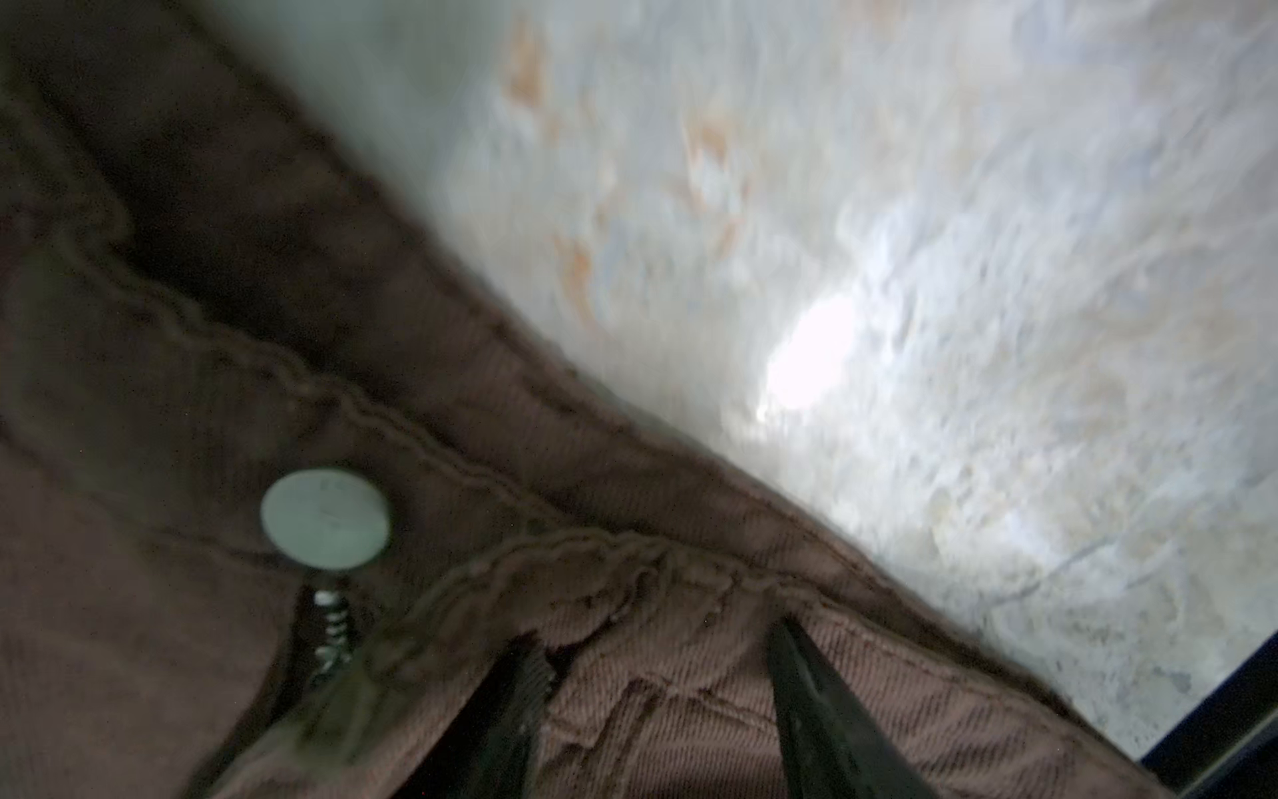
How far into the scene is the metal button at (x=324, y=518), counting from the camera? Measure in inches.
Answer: About 3.1 inches from the camera.
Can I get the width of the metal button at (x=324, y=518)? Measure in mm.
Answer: Approximately 22 millimetres.
